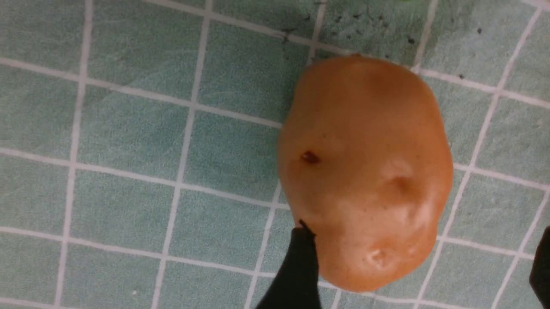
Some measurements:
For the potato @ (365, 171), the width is 6 centimeters.
